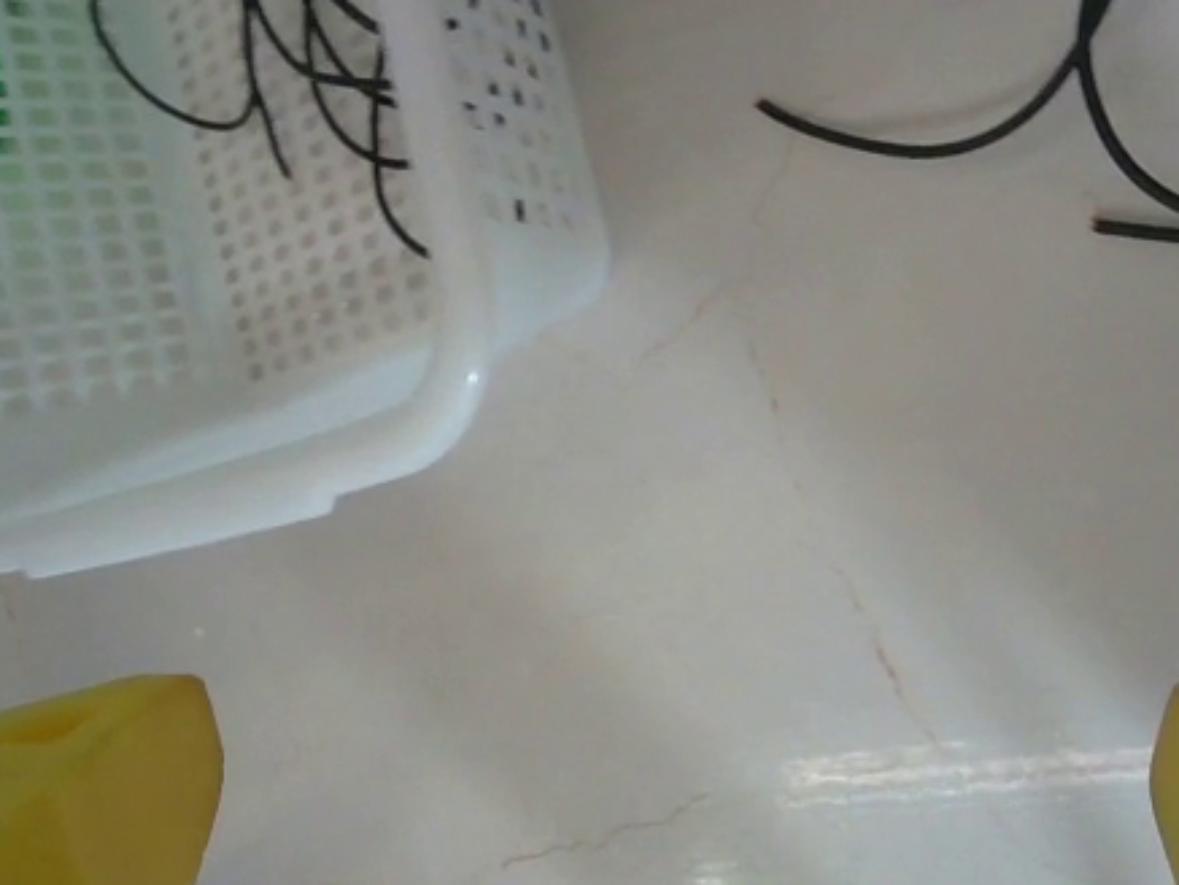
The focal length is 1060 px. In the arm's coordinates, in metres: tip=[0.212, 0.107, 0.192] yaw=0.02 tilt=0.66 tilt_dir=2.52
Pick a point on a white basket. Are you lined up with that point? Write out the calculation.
White basket: pixel (465, 384)
Spot straight below the gripper: (1096, 440)
Gap right in the image ~ -0.099 m
Gap up in the image ~ 0.017 m
Image right, in the arm's axes = (cos(yaw), sin(yaw)) = (cos(0.02), sin(0.02)) = (1.000, 0.020)
Image up, in the arm's axes = (-sin(yaw), cos(yaw)) = (-0.020, 1.000)
Move = gap right * image right + gap up * image up = -0.099 * (1.000, 0.020) + 0.017 * (-0.020, 1.000) = (-0.099, 0.015) m
Target = tip + move = (0.212, 0.107) + (-0.099, 0.015) = (0.113, 0.122) m
Distance to move = sqrt((-0.099)**2 + 0.015**2) = 0.100 m
Lined up (within 0.02 m)? 0.100 >= 0.02, so no
